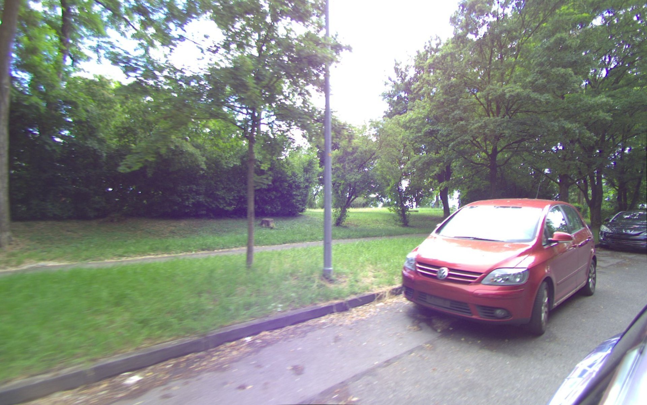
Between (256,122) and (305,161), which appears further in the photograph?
(305,161)

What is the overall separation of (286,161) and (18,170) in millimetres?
10116

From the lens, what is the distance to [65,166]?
1118 cm

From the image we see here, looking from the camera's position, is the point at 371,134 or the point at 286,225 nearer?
the point at 286,225

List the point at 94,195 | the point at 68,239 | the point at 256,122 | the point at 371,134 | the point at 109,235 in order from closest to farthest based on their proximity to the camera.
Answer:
the point at 256,122
the point at 68,239
the point at 109,235
the point at 94,195
the point at 371,134

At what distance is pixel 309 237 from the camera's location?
13.3 m

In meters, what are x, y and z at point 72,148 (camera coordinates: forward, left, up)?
(11.81, 8.69, 1.70)

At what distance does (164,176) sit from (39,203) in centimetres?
398

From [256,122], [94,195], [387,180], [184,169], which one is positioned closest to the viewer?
[256,122]

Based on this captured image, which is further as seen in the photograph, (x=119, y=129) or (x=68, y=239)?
(x=119, y=129)

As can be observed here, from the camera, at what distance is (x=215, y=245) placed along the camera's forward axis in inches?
424

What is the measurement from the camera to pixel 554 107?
1107 cm

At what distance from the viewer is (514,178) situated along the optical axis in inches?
1111

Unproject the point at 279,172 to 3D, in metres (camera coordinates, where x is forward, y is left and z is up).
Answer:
(17.02, 2.02, 1.27)

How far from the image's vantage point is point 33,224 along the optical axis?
35.4 ft

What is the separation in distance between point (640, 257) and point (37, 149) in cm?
1836

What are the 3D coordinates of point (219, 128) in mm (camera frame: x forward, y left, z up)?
(7387, 2199, 1491)

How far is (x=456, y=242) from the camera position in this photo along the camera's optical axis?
4.50m

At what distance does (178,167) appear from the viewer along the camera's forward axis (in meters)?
13.7

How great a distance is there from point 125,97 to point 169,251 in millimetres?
6398

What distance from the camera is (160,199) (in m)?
13.7

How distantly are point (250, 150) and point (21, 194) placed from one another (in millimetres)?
9532

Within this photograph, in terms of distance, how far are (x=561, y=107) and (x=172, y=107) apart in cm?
1230
